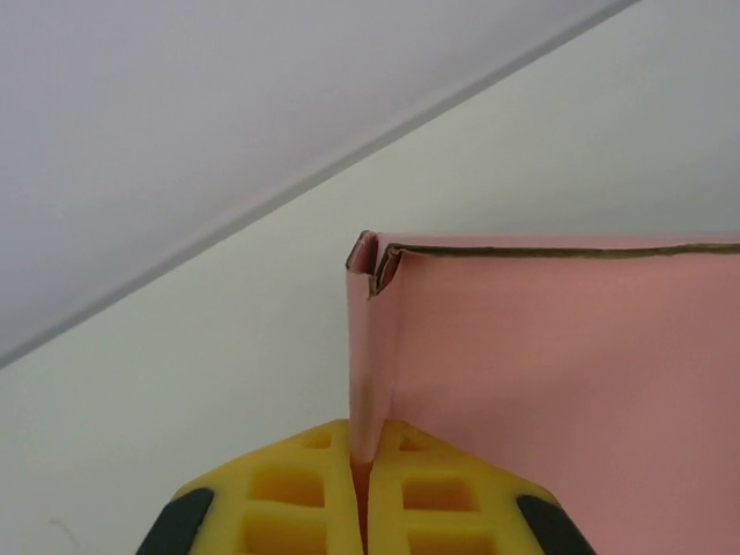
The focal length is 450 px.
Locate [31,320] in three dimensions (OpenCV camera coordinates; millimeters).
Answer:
(-383, 50, 514)

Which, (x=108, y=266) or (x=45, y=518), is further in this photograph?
(x=108, y=266)

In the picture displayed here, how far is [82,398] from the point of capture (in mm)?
432

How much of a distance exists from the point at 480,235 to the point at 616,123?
6.11 inches

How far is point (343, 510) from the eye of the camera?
0.198 feet

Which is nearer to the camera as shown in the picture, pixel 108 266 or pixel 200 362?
pixel 200 362

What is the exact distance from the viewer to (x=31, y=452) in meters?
0.419

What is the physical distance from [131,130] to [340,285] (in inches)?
9.24

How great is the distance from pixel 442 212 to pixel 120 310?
1.150 feet

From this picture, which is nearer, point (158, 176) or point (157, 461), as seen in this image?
point (157, 461)

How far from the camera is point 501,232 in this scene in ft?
1.187

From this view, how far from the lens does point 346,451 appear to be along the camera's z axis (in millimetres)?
77

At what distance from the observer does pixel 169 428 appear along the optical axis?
1.239ft

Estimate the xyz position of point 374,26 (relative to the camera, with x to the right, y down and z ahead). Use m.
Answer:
(0.007, -0.226, 0.405)

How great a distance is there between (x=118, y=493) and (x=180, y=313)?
16.1 cm

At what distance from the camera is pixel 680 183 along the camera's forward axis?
0.329 m

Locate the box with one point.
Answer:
(555, 383)

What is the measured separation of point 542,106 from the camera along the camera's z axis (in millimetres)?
416
